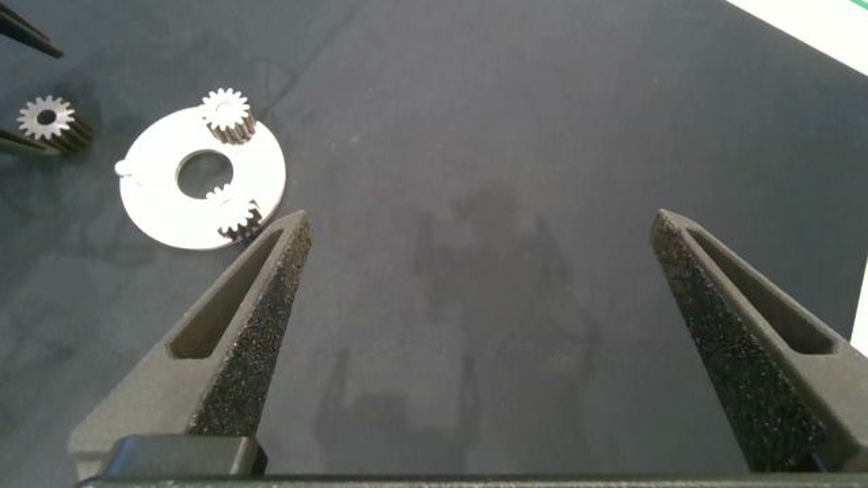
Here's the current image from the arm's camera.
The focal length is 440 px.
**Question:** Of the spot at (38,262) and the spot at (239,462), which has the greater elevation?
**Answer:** the spot at (239,462)

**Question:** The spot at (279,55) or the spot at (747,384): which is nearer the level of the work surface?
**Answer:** the spot at (279,55)

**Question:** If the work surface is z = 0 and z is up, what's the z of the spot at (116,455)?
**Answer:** 0.315m

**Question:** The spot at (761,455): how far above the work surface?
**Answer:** 0.305m

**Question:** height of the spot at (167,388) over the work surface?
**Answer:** 0.307m

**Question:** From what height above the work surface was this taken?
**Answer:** 0.385m

